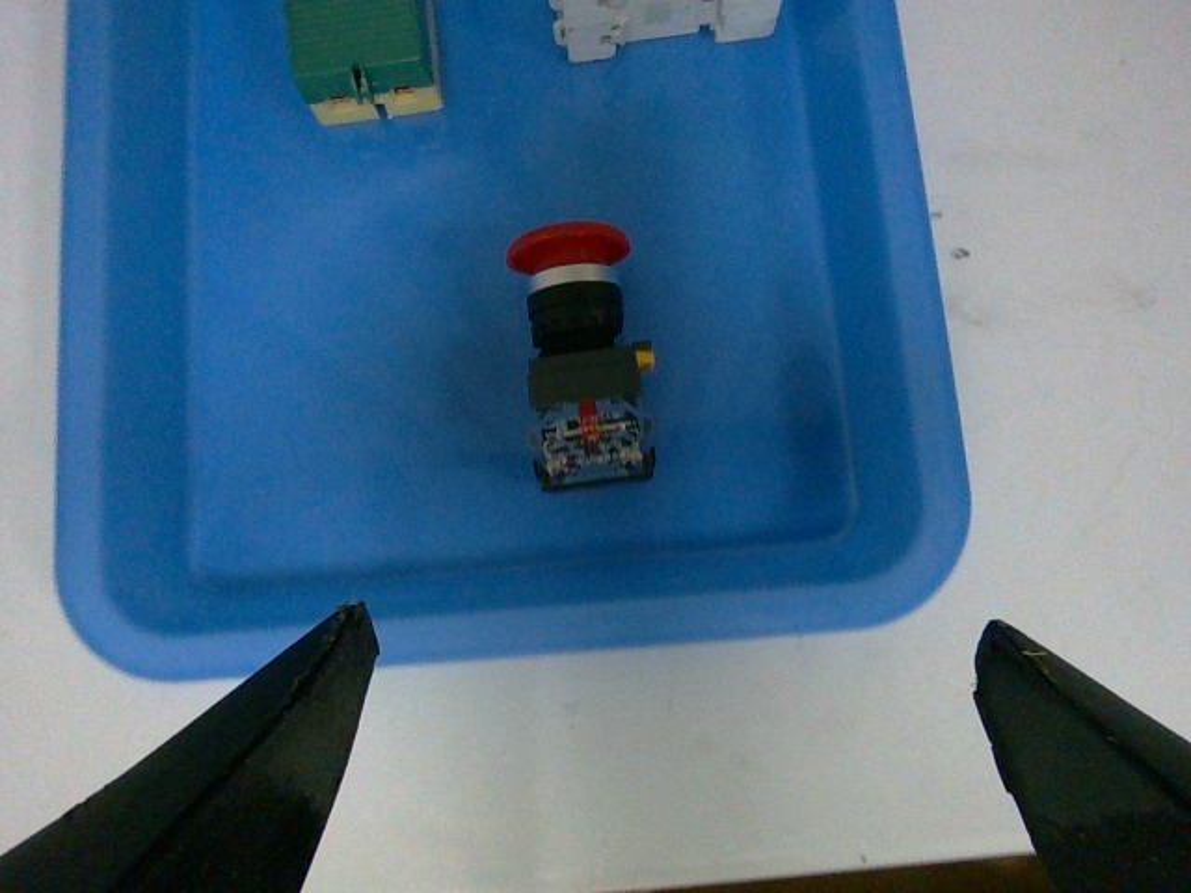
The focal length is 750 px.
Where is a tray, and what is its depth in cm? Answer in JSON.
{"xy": [294, 408], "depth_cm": 24.9}
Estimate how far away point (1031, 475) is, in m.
0.240
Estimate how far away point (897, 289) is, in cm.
22.2
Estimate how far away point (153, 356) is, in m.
0.238
